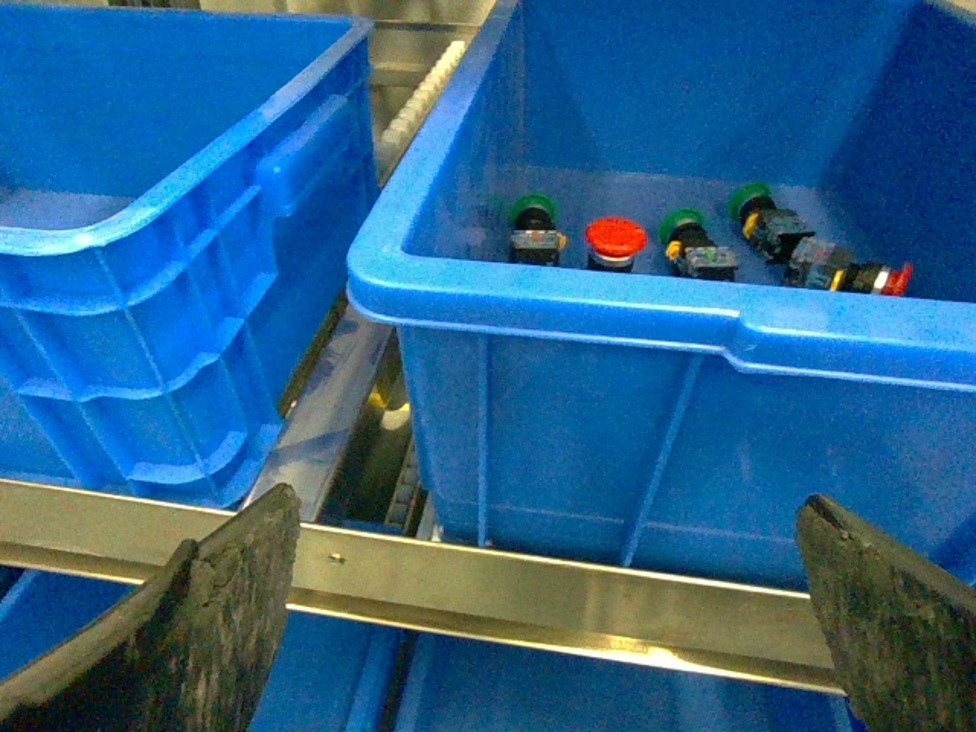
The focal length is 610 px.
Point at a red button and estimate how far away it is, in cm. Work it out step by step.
Pixel: (615, 237)
Edge pixels: (586, 237), (647, 237)
Span in pixels = 647 − 586 = 61 px
Real span ≈ 4.0 cm
Depth = focal length × real span ÷ span in pixels = 610 × 4.0 ÷ 61 = 40.0 cm
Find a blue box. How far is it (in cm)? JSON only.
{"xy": [642, 420], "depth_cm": 21.3}
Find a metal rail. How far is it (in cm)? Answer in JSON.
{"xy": [682, 624], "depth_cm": 27.0}
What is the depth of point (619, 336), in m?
0.18
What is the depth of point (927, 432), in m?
0.19
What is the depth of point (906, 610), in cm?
7.9
